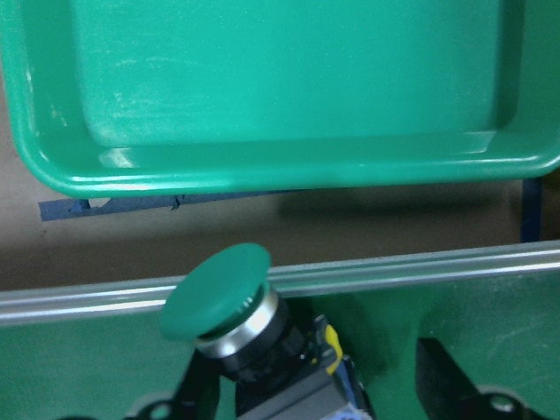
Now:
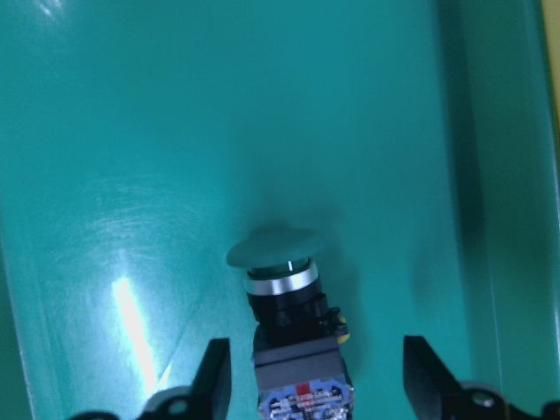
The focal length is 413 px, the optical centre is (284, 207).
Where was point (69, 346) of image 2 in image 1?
out of view
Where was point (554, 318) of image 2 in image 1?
out of view
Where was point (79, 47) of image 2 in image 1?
out of view
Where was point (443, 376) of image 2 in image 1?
on the gripper
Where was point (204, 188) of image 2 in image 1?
out of view
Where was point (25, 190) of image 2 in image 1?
out of view
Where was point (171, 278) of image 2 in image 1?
out of view
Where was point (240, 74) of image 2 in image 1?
out of view
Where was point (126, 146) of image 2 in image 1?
out of view
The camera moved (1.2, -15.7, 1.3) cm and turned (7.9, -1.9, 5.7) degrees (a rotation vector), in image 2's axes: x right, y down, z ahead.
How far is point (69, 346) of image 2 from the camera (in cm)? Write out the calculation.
Match in image 1: out of view, so can't triangulate
Estimated depth: about 18.4 cm
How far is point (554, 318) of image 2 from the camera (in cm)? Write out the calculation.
Match in image 1: out of view, so can't triangulate
Estimated depth: about 16.3 cm
